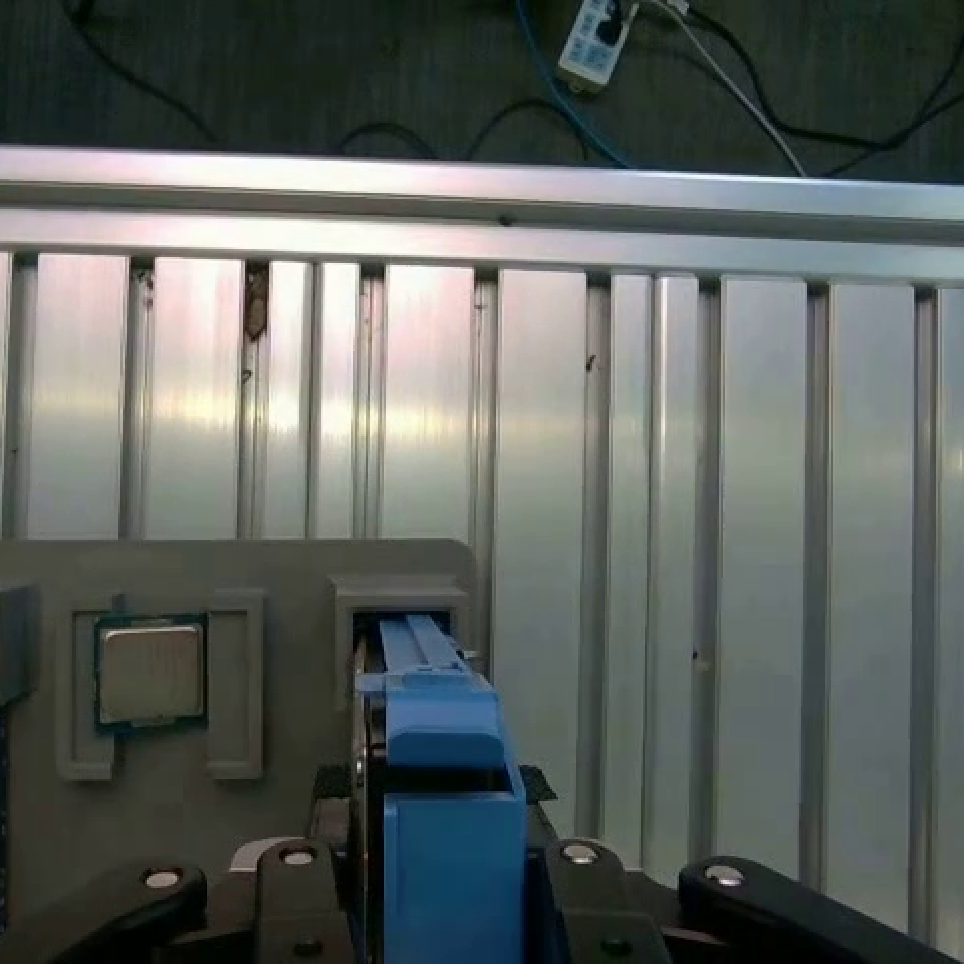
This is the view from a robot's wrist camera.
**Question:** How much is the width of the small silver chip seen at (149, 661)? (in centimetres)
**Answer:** 3.2

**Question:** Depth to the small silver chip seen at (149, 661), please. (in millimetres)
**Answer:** 254

